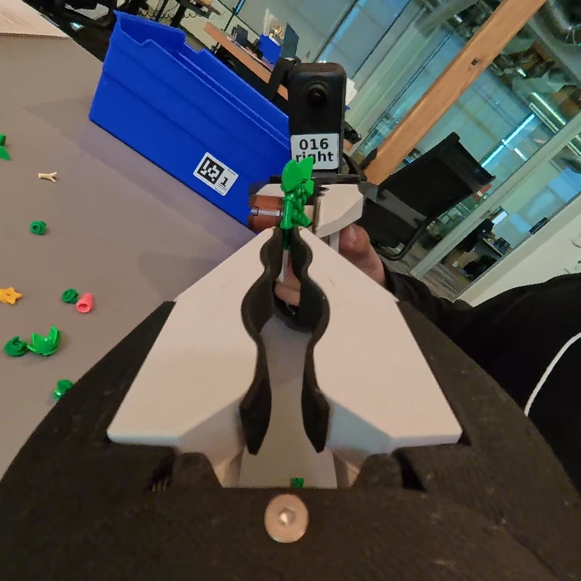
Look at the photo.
How much further from the camera does point 580,480 appear to be than point 492,576, in cm? Round it. Reply in plain English. The depth gap between point 492,576 and the farther point 580,480 is 16 centimetres.
Tell me the distance from the camera to point 149,162. Answer in cm. Round it. Reply in plain English. Point 149,162 appears at a camera distance of 38 centimetres.
Report the point-to-point distance between point 105,90 and point 149,162. Answer in cm. Round it. Reply in plain English. A string stretched from point 105,90 to point 149,162 would measure 7 centimetres.
Guess how far point 105,90 is from the lens. Answer in cm. Round it. Reply in plain English. The distance between the lens and point 105,90 is 34 centimetres.
Which has the larger distance to the camera, point 195,151 or point 134,352? Reply in plain English. Between point 195,151 and point 134,352, the more distant from the lens is point 195,151.
